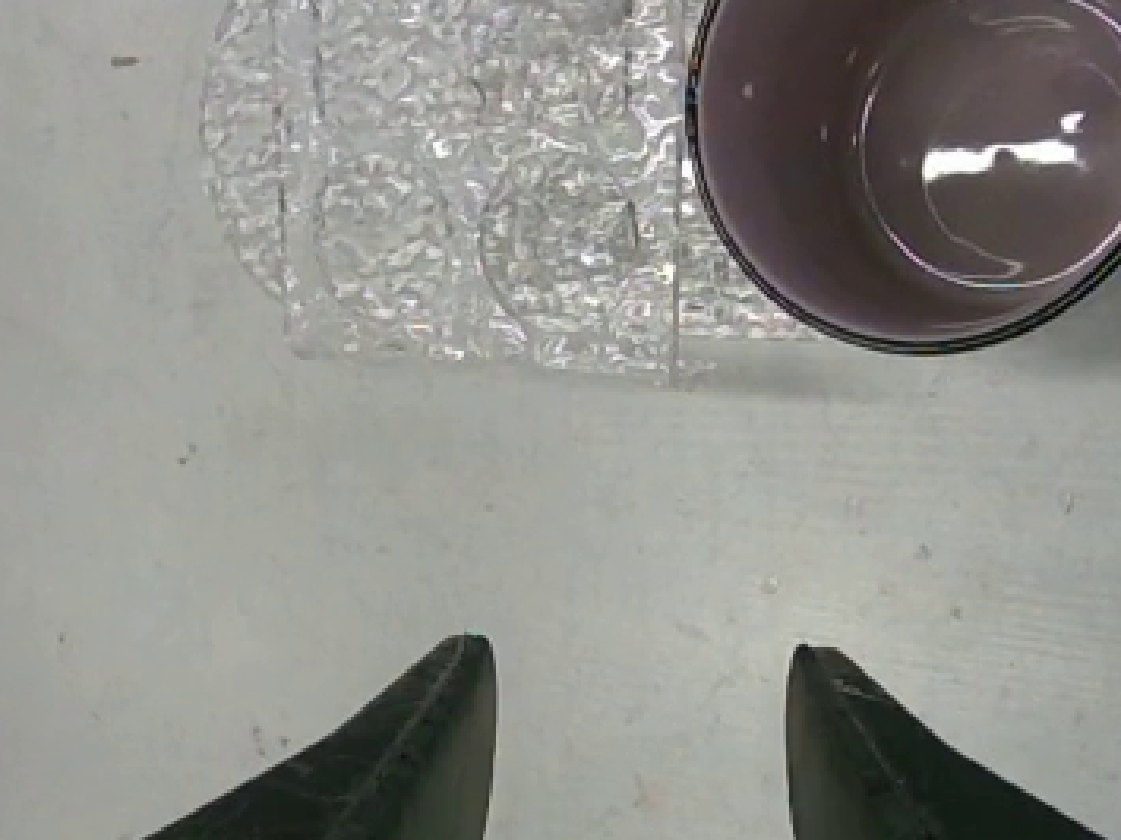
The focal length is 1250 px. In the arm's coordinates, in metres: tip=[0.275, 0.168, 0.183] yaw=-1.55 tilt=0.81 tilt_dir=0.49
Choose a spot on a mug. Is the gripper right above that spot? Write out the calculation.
Mug: at (952, 105)
Spot straight below the gripper: (958, 481)
Offset right in the image ≈ -0.003 m
Offset up in the image ≈ 0.089 m
Image right, in the arm's axes = (cos(yaw), sin(yaw)) = (cos(-1.55), sin(-1.55)) = (0.021, -1.000)
Image up, in the arm's axes = (-sin(yaw), cos(yaw)) = (1.000, 0.021)
Move = offset right · image right + offset up · image up = -0.003 · (0.021, -1.000) + 0.089 · (1.000, 0.021) = (0.089, 0.005) m
Target = tip + move = (0.275, 0.168) + (0.089, 0.005) = (0.364, 0.173) m
Length of the move = √(0.089² + 0.005²) = 0.089 m
Lined up (within 0.02 m)? 0.089 ≥ 0.02, so no
